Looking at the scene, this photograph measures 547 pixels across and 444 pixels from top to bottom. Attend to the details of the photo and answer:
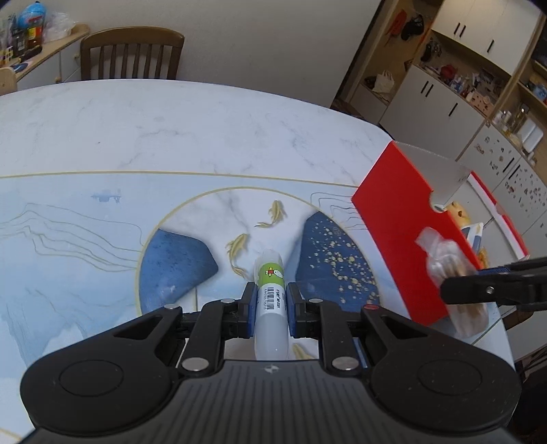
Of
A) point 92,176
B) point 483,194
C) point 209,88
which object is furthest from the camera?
point 209,88

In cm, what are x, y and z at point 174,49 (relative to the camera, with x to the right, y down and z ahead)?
(-38.4, -71.4, 78.8)

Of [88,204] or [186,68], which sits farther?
[186,68]

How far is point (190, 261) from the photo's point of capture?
224 millimetres

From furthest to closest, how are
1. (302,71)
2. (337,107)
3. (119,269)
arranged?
(337,107) > (302,71) > (119,269)

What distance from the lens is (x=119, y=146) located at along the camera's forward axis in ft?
0.944

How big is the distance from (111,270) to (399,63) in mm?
3118

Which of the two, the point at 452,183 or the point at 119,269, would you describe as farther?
the point at 452,183

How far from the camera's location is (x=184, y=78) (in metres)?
0.995

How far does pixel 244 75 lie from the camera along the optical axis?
1069 mm

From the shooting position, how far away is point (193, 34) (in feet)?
2.742

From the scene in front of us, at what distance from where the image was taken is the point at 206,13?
77.0cm

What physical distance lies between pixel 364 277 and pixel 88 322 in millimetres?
281

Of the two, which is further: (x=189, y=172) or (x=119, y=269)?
(x=189, y=172)

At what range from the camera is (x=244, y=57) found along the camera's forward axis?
3.262 ft

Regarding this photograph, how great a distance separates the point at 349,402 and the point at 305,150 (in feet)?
1.313

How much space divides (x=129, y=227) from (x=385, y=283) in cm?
28.9

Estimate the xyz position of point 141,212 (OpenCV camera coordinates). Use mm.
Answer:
(-133, -16, 239)

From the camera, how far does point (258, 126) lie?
0.413 meters

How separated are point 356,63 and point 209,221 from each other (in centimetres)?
323.7

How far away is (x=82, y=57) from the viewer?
0.650 meters

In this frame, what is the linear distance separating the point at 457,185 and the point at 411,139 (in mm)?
2055

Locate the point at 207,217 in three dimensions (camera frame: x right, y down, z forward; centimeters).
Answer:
(-6.6, -1.1, 26.3)
